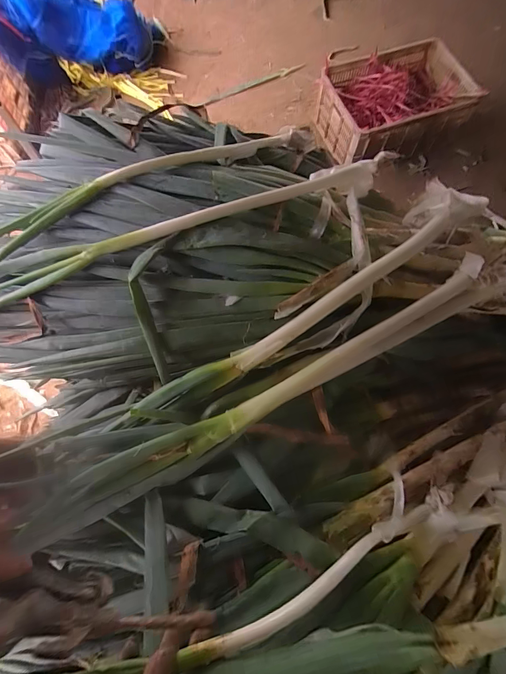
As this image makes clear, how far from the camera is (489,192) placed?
1.511 metres

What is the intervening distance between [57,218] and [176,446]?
37.9 centimetres

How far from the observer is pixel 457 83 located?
1.427 metres

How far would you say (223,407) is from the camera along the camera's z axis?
47.0 centimetres

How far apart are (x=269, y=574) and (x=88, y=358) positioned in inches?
14.90

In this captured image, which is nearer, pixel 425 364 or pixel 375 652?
pixel 375 652

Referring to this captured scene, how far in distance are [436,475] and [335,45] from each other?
2.168m

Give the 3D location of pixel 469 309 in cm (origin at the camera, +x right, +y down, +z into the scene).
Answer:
(33.1, -4.2, 50.7)

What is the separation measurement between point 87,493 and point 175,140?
0.578m

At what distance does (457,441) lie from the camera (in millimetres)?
509

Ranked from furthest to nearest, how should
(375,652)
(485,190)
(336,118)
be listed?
(485,190)
(336,118)
(375,652)

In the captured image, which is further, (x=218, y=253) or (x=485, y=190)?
(x=485, y=190)

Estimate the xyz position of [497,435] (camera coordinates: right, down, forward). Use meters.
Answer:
(0.373, 0.150, 0.507)

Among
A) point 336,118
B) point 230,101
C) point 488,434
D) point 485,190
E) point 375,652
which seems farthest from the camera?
point 230,101

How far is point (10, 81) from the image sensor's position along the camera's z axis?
1.384 meters

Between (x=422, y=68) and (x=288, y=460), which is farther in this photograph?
(x=422, y=68)

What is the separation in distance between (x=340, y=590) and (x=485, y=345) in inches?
17.08

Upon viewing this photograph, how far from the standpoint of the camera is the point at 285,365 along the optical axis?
0.500 meters

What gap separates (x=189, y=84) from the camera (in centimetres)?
162.9

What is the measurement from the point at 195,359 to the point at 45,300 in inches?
9.36

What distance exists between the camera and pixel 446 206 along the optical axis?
0.456 m

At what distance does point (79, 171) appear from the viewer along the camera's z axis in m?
0.524

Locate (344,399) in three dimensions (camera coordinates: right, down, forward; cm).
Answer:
(13.9, 9.4, 50.2)
